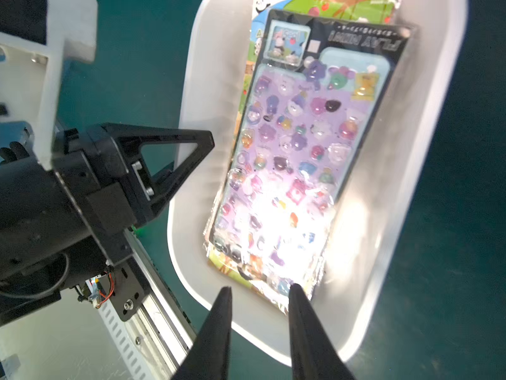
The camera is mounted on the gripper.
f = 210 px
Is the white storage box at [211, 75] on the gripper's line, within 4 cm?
No
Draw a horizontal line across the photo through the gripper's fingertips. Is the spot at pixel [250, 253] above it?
Yes
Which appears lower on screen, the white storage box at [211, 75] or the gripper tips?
The gripper tips
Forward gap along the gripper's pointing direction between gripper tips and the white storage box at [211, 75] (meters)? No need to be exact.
0.14 m
